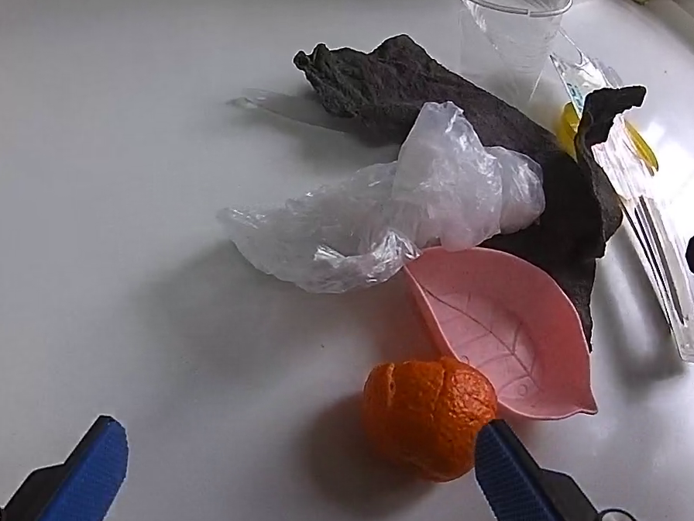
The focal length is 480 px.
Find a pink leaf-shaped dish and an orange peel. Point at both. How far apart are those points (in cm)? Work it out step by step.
Pink leaf-shaped dish: at (504, 340), depth ≈ 18.9 cm
Orange peel: at (427, 429), depth ≈ 13.6 cm
Offset in the image plane ≈ 5.3 cm
Depth offset = 18.9 - 13.6 = 5.3 cm
Total distance = √(offset in the image plane² + depth offset²) = √(5.3² + 5.3²) = 7.5 cm
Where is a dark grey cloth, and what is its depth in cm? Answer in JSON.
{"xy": [486, 119], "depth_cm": 23.2}
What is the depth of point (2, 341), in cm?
16.8
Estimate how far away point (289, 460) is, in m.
0.16
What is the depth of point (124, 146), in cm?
22.2
